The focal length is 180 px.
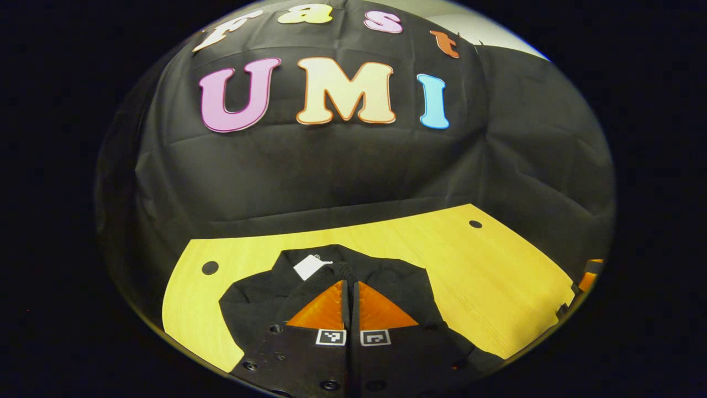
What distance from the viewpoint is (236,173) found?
473 mm

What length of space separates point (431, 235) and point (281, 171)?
50.6cm

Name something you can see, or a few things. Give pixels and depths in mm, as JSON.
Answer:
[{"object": "white tag", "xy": [310, 267], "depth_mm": 334}, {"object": "black garment", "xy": [265, 298], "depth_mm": 240}, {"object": "wooden table", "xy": [486, 265], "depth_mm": 314}]

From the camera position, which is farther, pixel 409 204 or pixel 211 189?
pixel 409 204

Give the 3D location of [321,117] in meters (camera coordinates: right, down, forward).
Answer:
(-0.097, -0.289, 0.471)

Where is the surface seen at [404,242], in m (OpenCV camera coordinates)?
(0.133, 0.124, 0.431)

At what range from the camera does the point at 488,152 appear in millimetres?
603

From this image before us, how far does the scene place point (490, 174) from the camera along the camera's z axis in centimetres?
61.0

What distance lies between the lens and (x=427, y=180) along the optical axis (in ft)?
2.233

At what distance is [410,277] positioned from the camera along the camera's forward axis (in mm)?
304

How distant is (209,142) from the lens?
0.395 meters

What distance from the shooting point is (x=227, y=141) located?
1.369 feet

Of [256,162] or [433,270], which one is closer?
[433,270]

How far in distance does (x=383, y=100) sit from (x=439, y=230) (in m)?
0.510

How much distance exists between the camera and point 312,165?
1.772 feet

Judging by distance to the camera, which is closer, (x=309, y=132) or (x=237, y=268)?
(x=237, y=268)

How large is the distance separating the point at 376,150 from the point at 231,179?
507 millimetres

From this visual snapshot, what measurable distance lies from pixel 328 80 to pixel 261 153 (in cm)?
33.4
